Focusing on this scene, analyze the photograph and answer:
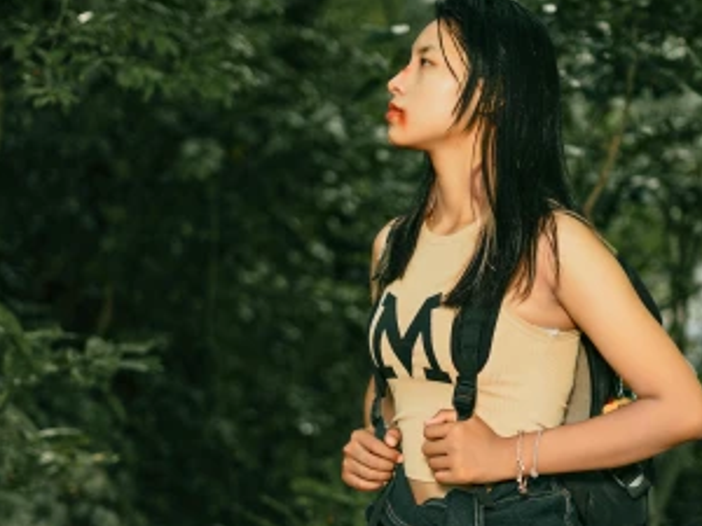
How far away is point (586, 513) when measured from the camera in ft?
9.68

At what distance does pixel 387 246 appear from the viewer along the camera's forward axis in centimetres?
321

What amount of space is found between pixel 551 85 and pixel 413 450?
2.35 ft

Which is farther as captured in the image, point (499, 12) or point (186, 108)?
point (186, 108)

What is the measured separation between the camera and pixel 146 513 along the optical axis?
8885mm

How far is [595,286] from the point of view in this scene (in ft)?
9.49

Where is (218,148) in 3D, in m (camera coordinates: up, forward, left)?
(0.58, 8.64, 0.67)

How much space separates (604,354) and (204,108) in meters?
5.81

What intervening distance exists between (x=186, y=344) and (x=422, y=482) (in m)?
6.52

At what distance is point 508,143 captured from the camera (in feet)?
9.95

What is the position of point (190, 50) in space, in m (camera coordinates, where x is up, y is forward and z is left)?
(0.74, 5.93, 0.55)

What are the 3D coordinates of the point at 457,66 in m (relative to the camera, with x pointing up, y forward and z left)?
(0.35, 3.05, -0.19)

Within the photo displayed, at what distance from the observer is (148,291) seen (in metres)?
9.41

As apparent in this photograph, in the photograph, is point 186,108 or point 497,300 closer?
point 497,300

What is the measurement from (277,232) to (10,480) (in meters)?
3.61

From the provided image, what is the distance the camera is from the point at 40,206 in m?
9.21

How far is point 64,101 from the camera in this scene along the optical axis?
5598mm

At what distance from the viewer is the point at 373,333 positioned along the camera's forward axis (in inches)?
120

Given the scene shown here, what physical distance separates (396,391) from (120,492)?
219 inches

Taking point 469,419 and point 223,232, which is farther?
point 223,232

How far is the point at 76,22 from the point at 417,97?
285 centimetres
